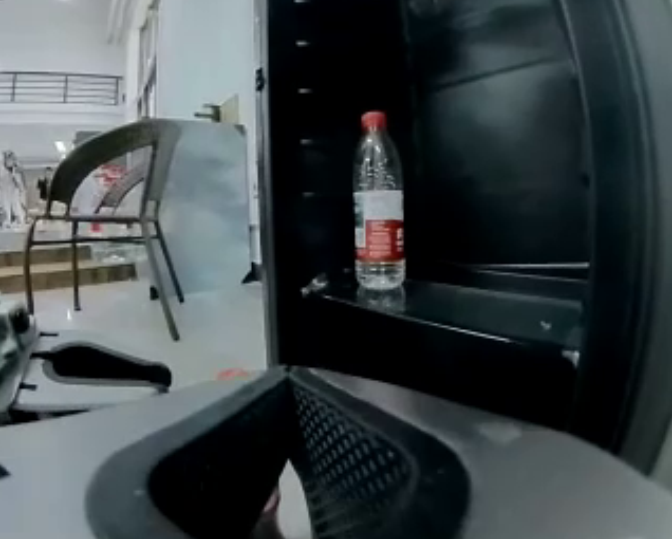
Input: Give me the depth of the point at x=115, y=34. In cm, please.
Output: About 513.7 cm from the camera.
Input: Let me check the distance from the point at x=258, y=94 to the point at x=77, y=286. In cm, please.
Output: Roughly 127.0 cm.
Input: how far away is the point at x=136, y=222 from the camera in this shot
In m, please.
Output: About 0.855 m.
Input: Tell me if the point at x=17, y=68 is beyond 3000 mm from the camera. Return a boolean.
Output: true
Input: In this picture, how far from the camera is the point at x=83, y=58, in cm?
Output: The point at x=83, y=58 sits about 490.7 cm away.
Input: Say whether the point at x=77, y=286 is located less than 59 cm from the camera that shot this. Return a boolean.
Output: false
